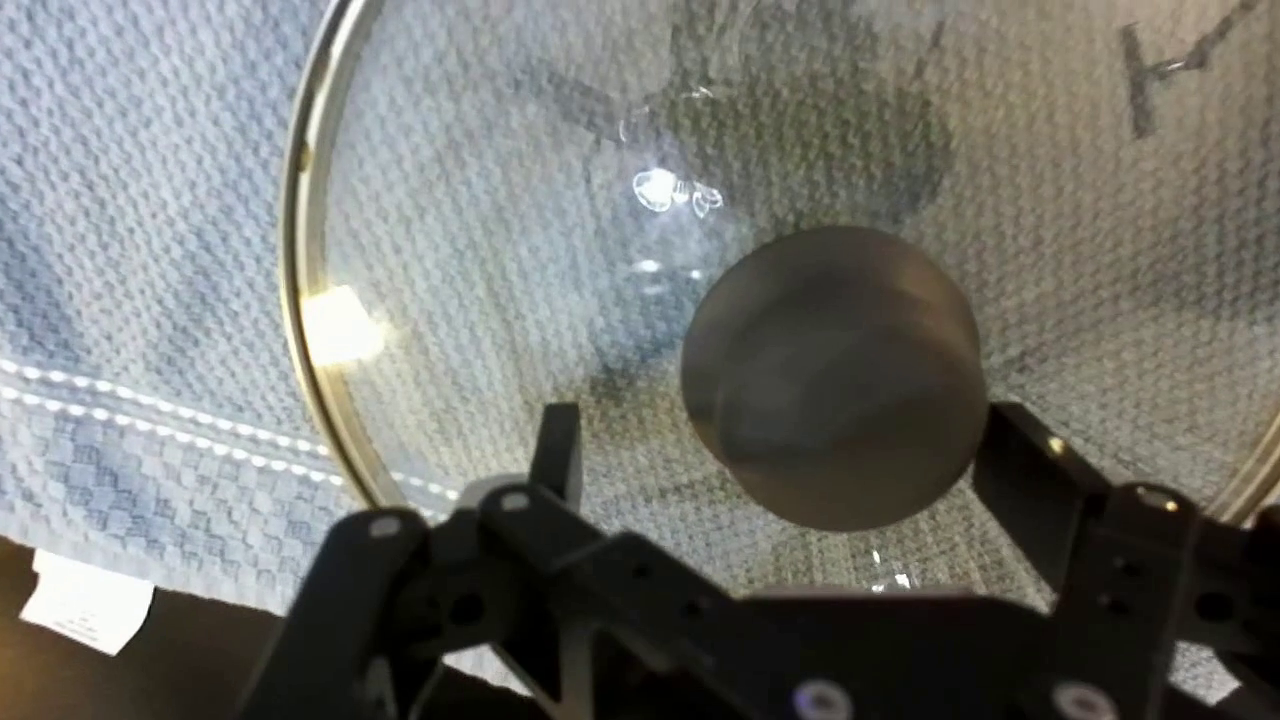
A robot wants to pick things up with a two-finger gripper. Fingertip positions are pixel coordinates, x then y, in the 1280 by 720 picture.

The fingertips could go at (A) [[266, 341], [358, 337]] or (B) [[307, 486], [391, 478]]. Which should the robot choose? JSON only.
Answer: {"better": "A", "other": "slips"}

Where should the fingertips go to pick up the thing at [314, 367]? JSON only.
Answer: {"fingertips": [[263, 306], [342, 315]]}

